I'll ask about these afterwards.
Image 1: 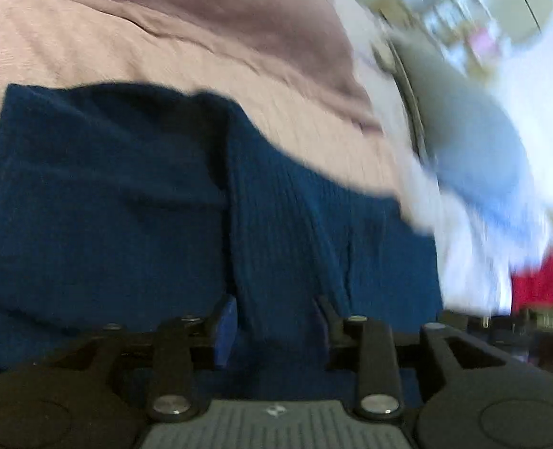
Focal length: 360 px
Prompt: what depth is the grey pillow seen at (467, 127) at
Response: 566 mm

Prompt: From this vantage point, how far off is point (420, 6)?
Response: 1579 mm

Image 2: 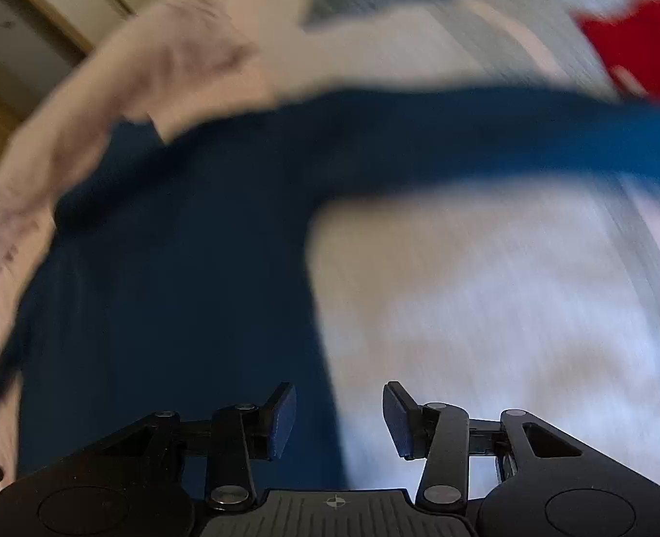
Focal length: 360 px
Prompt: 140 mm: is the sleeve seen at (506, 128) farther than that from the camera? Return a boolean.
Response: true

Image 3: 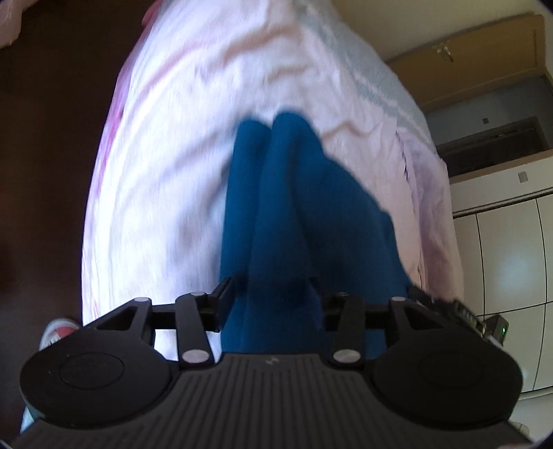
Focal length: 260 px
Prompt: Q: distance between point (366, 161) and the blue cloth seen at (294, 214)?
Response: 340 mm

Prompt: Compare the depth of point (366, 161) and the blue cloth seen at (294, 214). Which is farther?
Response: point (366, 161)

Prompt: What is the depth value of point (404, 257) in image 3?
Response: 571 mm

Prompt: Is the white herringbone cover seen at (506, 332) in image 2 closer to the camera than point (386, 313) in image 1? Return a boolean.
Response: true

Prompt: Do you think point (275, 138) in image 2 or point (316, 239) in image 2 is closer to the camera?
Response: point (316, 239) in image 2

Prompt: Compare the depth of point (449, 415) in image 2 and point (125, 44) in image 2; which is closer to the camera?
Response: point (449, 415) in image 2

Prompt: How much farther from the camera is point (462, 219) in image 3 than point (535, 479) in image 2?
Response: 1606 mm

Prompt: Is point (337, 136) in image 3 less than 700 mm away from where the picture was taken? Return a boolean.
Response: true

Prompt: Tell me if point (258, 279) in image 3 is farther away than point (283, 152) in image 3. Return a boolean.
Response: false

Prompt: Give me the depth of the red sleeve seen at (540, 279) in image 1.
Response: 624 mm

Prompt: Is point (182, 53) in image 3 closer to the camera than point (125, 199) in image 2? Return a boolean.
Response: true

